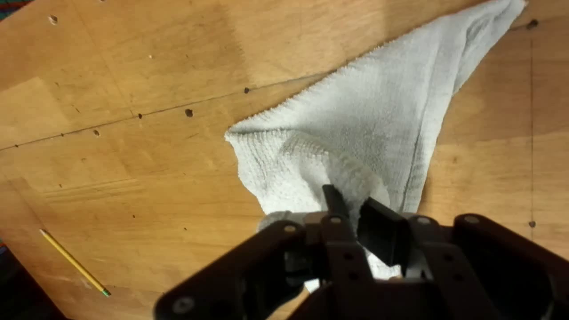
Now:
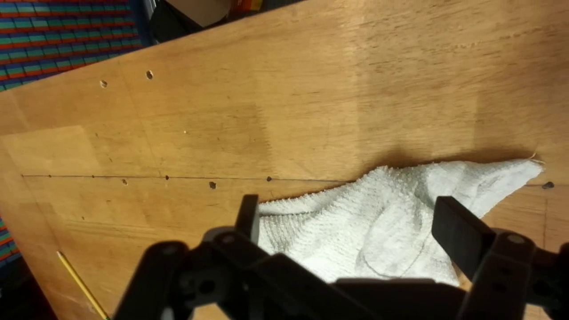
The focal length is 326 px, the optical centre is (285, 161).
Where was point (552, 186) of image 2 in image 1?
[536, 23]
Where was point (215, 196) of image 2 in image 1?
[193, 125]
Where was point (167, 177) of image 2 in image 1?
[140, 115]
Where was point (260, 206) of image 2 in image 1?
[242, 123]
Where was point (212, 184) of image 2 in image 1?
[188, 111]
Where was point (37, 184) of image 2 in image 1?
[5, 158]
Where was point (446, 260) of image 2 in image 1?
[436, 129]
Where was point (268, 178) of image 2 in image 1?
[246, 90]
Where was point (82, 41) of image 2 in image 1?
hidden
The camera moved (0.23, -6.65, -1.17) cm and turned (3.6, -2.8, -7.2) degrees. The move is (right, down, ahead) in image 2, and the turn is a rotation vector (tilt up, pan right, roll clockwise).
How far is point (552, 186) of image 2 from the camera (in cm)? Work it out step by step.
Match in image 1: (536, 23)
Lens distortion: small
With the camera's turn undone = (536, 23) rotated by (-3.6, 2.8, 7.2) degrees = (571, 75)
Parallax in y = 75 - 186 = -111 px
Pixels from centre = 75 - 161 = -86 px
Depth = (focal length * move down - pixels from centre * move ahead) / parallax = (326 * (-6.65) - (-86) * (-1.17)) / (-111) = (-2167.9 - 100.62) / (-111) = -2268.52 / (-111) = 20.4 cm
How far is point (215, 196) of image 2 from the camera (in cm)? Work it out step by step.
Match in image 1: (193, 125)
Lens distortion: small
With the camera's turn undone = (193, 125) rotated by (-3.6, 2.8, 7.2) degrees = (214, 136)
Parallax in y = 136 - 196 = -60 px
Pixels from centre = 136 - 161 = -25 px
Depth = (focal length * move down - pixels from centre * move ahead) / parallax = (326 * (-6.65) - (-25) * (-1.17)) / (-60) = (-2167.9 - 29.25) / (-60) = -2197.15 / (-60) = 36.6 cm
